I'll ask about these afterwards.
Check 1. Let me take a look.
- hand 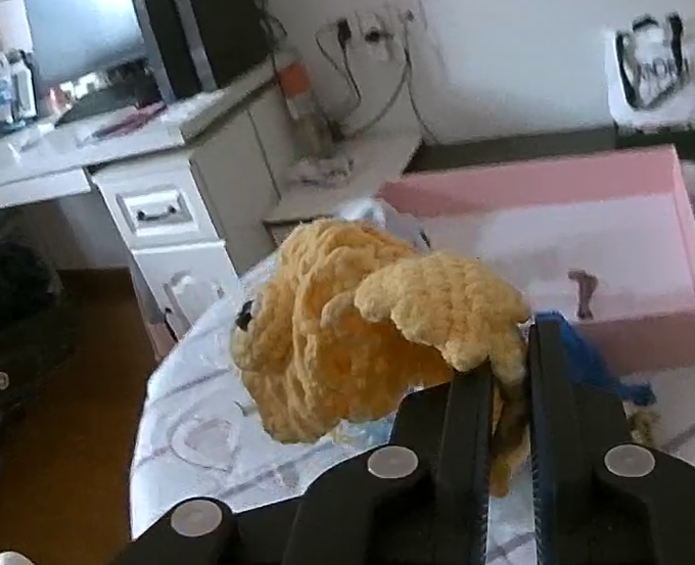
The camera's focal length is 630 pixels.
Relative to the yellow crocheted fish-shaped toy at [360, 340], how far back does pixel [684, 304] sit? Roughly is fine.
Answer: 0.3 m
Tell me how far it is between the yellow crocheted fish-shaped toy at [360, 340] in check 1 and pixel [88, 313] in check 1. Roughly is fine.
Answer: 2.7 m
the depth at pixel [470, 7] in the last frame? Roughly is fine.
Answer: 1.5 m
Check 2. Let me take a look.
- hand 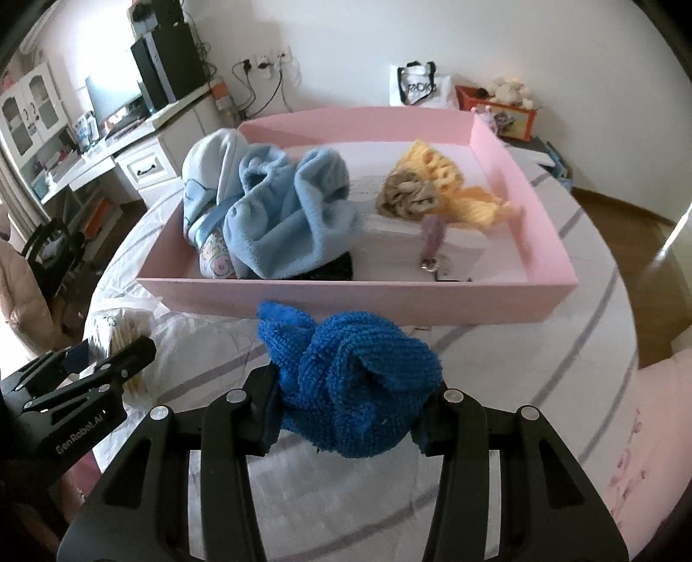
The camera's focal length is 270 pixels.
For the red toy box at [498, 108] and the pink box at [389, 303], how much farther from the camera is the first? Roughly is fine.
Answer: 0.7 m
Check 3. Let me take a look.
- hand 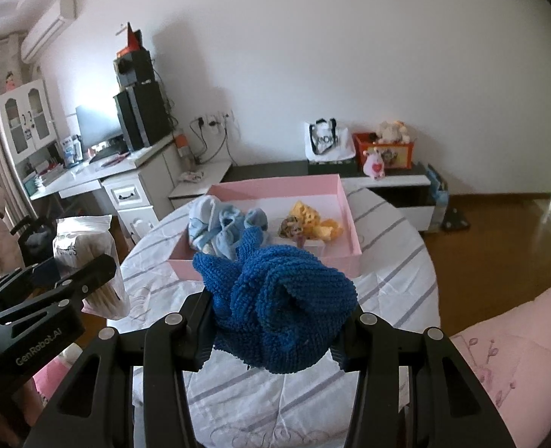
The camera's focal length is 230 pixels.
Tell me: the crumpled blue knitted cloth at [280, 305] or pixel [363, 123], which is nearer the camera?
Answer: the crumpled blue knitted cloth at [280, 305]
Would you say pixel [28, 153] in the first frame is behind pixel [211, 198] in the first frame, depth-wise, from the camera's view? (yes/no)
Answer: yes
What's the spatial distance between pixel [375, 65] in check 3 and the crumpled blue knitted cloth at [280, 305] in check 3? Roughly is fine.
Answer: 1.6 m
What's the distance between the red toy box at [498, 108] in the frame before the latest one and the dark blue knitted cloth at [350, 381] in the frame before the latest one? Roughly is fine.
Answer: 1.2 m
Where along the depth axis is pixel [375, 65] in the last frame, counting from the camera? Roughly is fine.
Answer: 1.1 m
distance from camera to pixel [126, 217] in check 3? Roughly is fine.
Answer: 1.2 m
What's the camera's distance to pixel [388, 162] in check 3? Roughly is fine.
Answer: 1.2 m
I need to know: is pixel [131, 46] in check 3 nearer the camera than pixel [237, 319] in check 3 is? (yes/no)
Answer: no
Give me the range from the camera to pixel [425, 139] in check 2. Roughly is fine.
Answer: 0.3 m
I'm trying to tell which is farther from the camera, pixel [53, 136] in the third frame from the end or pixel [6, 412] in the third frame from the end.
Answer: pixel [6, 412] in the third frame from the end
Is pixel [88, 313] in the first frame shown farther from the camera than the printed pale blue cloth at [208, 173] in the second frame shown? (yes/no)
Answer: yes
